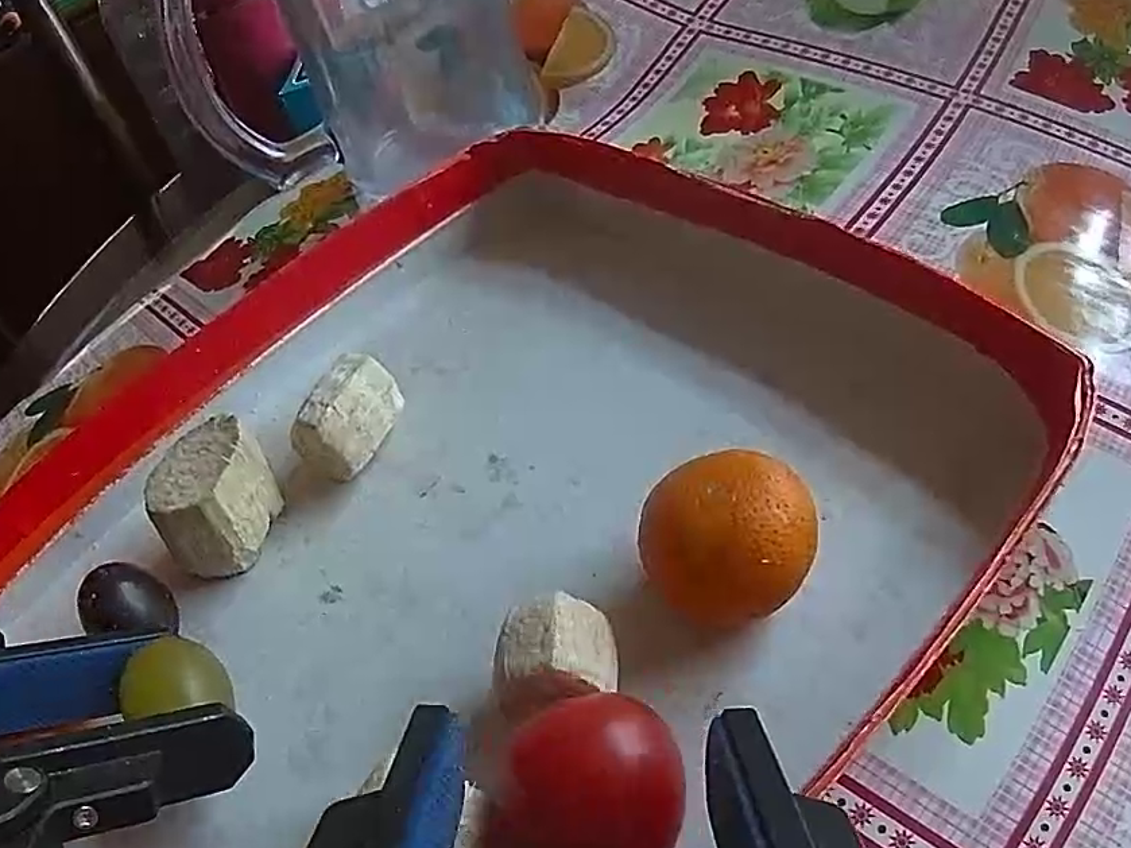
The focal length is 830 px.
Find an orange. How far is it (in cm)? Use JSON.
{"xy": [729, 534], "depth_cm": 15.0}
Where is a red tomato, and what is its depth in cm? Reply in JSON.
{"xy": [595, 783], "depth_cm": 12.2}
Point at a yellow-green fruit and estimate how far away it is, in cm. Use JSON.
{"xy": [175, 676], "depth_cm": 15.0}
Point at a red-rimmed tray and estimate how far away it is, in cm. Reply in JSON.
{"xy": [773, 224], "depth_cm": 20.6}
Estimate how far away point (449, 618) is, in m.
0.18
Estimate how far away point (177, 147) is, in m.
0.62
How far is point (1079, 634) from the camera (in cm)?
15.1
